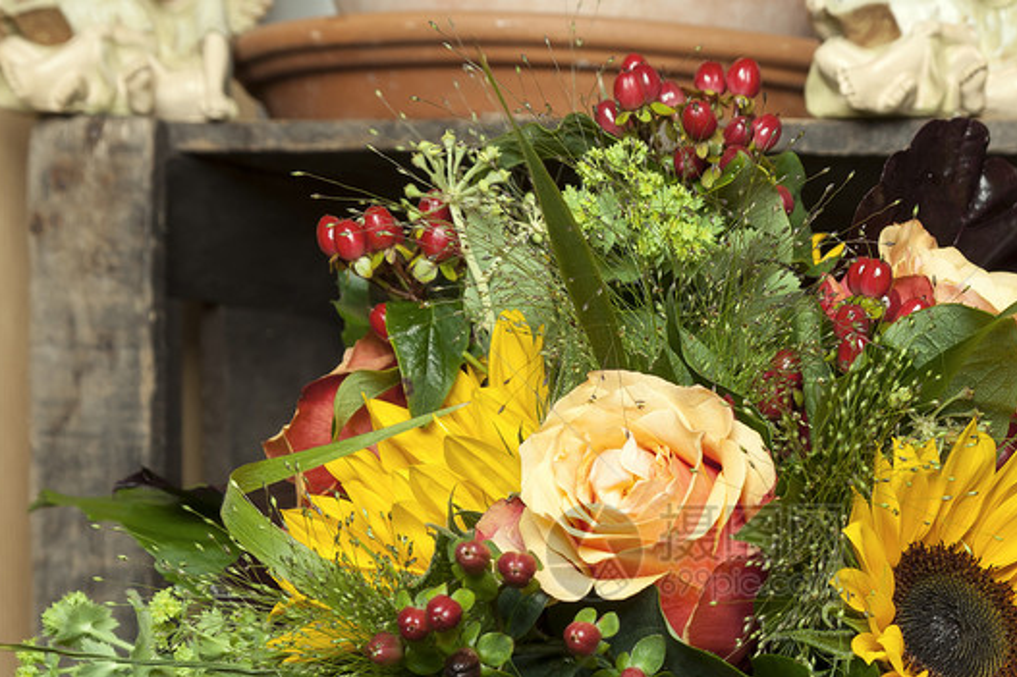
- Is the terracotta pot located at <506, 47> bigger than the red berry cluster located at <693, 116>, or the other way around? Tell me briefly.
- Probably the terracotta pot.
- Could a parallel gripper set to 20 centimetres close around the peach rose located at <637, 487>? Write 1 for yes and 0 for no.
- 1
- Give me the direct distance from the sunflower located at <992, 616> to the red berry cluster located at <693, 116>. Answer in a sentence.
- I get 19.3 centimetres.
